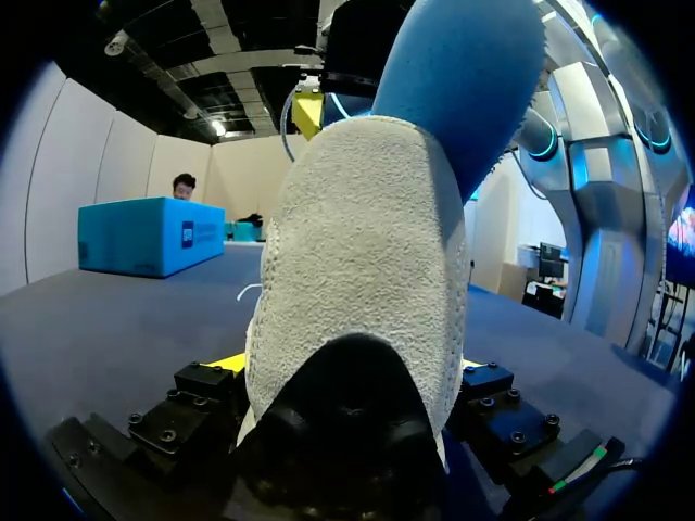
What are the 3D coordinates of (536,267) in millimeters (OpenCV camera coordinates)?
(2319, 18, 2068)

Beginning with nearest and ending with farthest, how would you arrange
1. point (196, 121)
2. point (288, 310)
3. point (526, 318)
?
point (288, 310)
point (526, 318)
point (196, 121)

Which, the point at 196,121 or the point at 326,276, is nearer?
the point at 326,276

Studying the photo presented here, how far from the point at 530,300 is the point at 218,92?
18.842ft

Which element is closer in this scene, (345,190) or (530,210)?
(345,190)

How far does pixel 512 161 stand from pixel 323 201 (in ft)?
12.020

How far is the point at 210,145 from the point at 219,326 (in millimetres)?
3102

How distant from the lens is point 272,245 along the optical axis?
6.1 cm

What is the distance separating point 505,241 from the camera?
254.6cm

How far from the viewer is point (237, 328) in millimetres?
194

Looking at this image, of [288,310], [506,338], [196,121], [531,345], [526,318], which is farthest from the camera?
[196,121]

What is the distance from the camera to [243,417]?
6.8cm

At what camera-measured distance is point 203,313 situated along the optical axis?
0.699ft

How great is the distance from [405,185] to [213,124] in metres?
5.447

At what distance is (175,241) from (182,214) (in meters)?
0.059

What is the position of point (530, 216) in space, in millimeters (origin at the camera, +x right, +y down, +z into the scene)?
(2375, -636, 2193)

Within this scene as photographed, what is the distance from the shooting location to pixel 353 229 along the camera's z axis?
5.8 centimetres

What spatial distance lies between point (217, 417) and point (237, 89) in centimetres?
470.0

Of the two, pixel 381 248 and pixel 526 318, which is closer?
pixel 381 248

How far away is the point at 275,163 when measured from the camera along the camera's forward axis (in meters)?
2.242

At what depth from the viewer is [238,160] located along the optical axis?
7.430 feet

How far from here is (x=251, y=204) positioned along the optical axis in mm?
2306

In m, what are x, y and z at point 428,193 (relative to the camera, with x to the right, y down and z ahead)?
(0.024, -0.021, 0.061)
